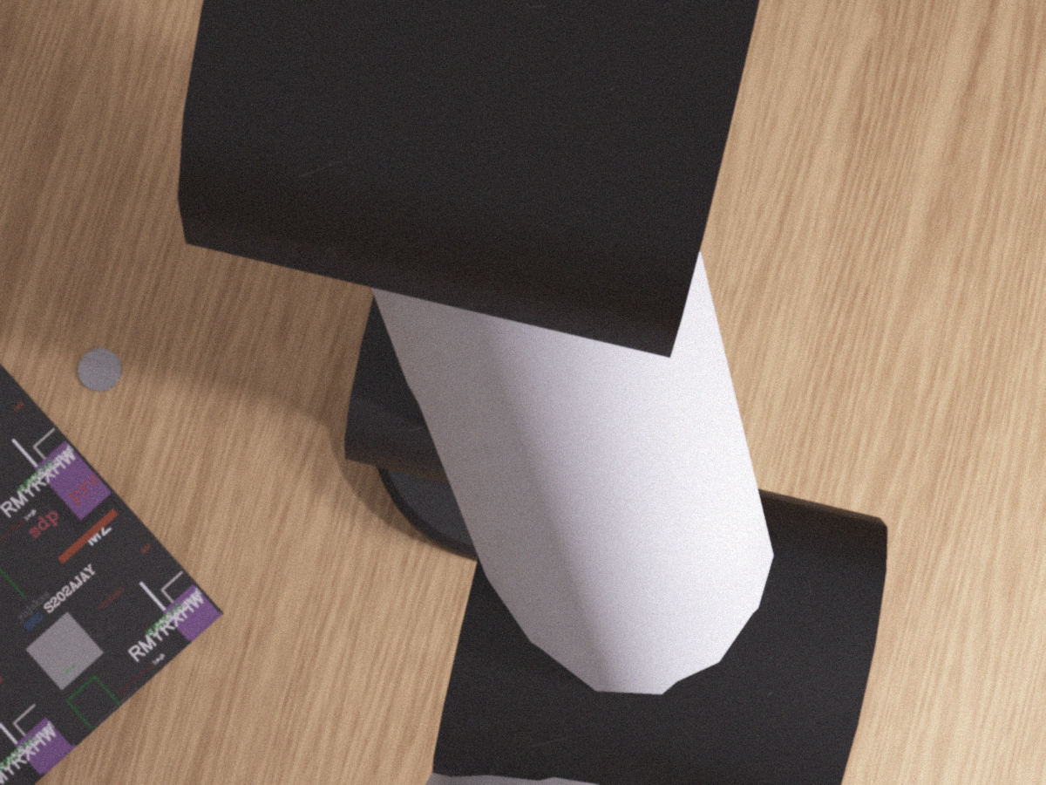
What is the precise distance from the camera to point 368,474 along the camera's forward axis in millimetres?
1027

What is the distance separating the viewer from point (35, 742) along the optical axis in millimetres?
1001

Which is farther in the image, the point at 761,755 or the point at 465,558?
the point at 465,558

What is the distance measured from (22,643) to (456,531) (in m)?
0.188

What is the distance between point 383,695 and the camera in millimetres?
1015

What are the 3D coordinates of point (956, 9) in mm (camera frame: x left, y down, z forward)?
(-189, -167, 1055)

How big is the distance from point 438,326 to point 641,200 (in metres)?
0.066

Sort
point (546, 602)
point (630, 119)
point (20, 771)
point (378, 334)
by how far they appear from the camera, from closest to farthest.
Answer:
point (630, 119) < point (546, 602) < point (378, 334) < point (20, 771)

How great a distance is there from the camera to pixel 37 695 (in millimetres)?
1003

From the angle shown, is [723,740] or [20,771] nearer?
[723,740]

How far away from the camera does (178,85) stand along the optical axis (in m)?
1.051

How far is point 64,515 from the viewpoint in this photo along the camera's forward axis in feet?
3.326

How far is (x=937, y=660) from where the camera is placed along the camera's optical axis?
1016 mm

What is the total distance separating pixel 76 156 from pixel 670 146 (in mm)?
667

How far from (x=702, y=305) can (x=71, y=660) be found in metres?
0.570

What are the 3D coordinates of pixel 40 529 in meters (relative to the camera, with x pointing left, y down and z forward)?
(0.201, 0.057, 1.013)

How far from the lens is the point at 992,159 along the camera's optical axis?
1.046m

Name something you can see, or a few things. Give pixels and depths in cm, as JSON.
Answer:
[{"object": "coin", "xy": [99, 370], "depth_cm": 103.2}]
